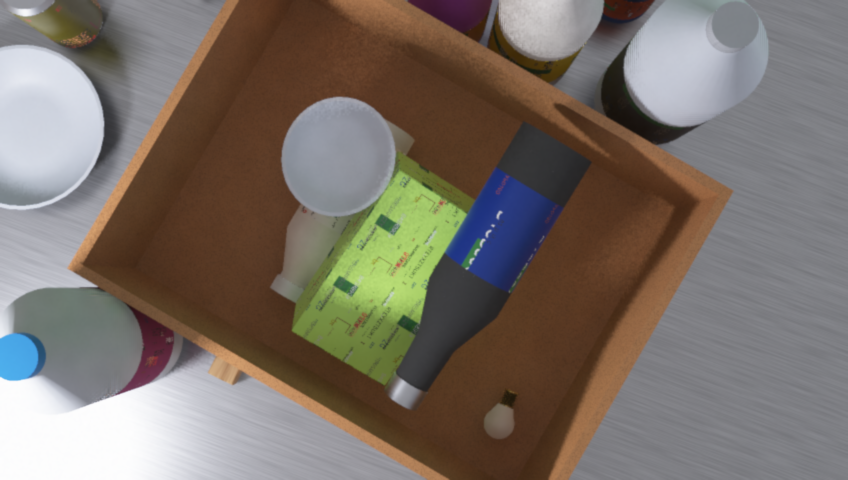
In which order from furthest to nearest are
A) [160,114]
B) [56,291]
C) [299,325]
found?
[299,325], [160,114], [56,291]

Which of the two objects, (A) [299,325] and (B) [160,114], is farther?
(A) [299,325]

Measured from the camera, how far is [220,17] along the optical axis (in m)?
0.897

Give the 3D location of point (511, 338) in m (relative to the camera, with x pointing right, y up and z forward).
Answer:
(0.077, -0.087, 1.055)

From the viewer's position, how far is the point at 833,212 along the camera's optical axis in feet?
3.488

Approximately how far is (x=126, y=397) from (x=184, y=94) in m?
0.304

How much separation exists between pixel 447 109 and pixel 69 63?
331mm

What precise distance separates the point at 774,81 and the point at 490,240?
0.354 metres

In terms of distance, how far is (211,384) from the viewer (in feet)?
3.462

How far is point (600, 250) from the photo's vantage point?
105.8 centimetres

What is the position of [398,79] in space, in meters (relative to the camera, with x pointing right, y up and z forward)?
(-0.023, 0.143, 1.063)

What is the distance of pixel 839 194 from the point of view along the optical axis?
41.88 inches

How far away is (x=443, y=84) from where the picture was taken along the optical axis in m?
1.063

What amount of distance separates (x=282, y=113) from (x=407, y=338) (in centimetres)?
24.4

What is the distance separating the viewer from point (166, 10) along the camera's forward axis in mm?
1068

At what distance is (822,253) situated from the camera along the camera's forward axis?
1.062 m

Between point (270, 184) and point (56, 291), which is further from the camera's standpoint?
point (270, 184)

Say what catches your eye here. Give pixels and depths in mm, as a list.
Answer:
- bowl [338,156]: 962 mm
- box [382,272]: 943 mm
